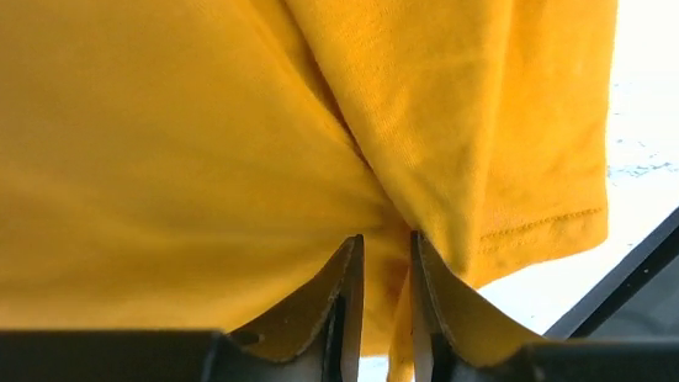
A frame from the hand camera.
Measured along the approach axis, the fingertips are short of the cloth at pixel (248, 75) by 13 mm.
For the fingers to line up with the cloth, the hand should shift 33 mm left.
